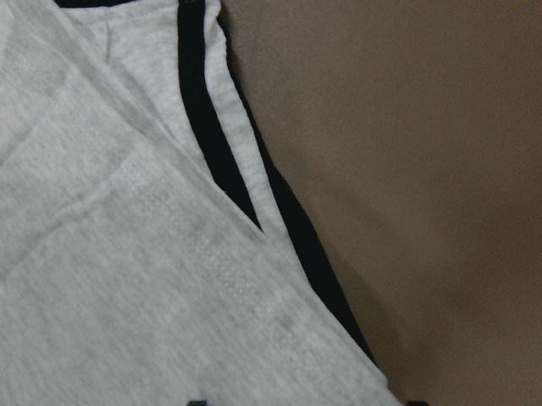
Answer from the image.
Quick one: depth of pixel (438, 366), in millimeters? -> 150mm
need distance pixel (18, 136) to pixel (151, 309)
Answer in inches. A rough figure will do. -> 4in
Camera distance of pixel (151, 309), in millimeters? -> 155mm
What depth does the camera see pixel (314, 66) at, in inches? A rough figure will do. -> 6in
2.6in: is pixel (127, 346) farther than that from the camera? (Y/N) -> Y
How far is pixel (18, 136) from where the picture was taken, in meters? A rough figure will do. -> 0.17m
